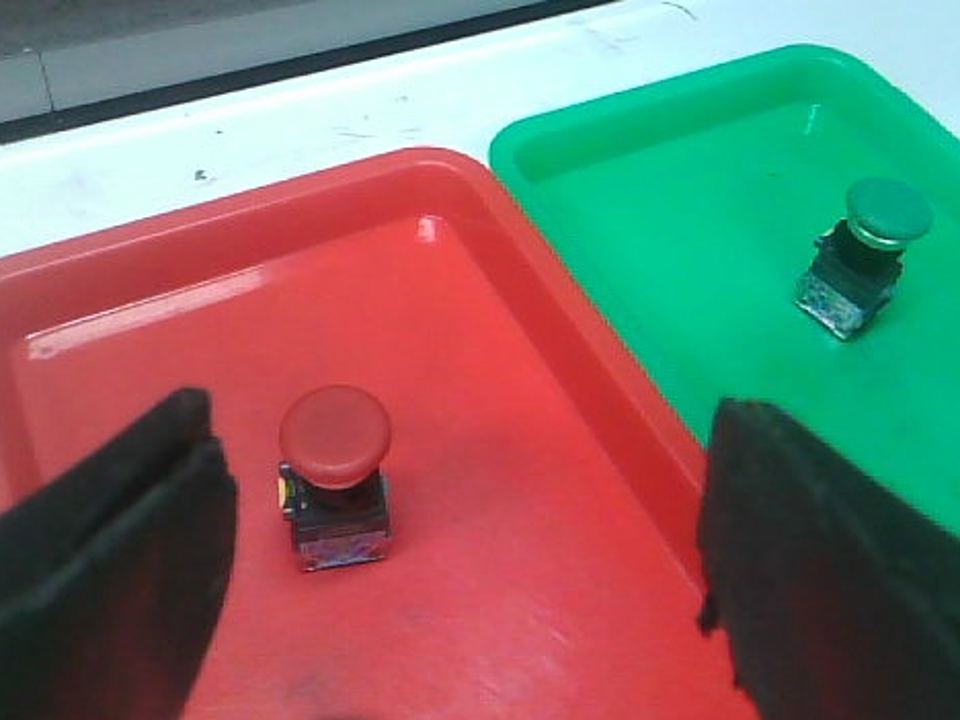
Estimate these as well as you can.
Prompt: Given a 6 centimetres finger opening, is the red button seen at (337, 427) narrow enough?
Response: Yes

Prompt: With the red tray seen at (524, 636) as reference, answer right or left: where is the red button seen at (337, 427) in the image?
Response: Left

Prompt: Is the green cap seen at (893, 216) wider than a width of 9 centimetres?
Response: No

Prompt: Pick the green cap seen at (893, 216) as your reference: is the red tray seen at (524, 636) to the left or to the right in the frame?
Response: Left

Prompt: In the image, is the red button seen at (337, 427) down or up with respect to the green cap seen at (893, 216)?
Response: Down

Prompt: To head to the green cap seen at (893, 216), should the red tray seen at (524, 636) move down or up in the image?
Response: Up

